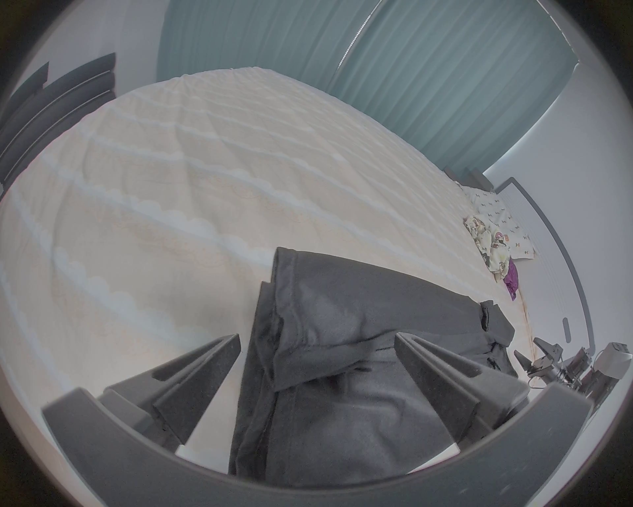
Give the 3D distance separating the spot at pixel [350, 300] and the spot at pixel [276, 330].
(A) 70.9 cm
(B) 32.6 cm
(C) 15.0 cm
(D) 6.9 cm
D
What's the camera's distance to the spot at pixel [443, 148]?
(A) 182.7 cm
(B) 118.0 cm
B
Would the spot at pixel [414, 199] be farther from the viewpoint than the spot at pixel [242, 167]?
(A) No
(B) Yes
B
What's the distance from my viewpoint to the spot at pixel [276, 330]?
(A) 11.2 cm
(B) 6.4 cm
A
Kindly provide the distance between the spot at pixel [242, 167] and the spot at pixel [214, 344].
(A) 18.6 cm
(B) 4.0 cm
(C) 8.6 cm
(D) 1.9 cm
A
